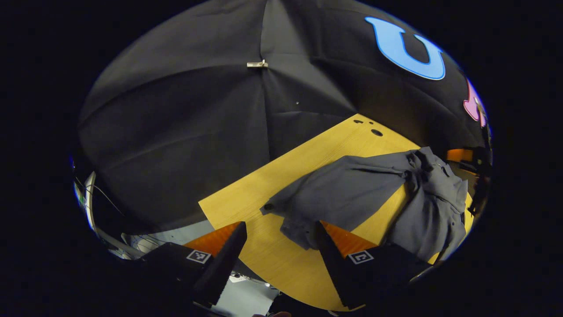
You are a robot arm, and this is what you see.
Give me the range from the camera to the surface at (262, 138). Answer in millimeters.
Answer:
718 mm.
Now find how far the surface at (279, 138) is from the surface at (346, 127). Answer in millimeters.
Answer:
352 mm.
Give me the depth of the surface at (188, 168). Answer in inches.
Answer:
21.3 in.
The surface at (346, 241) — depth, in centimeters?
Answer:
9.2 cm.
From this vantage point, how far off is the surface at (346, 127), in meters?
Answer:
0.494 m.
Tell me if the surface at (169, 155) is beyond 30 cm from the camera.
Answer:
Yes.
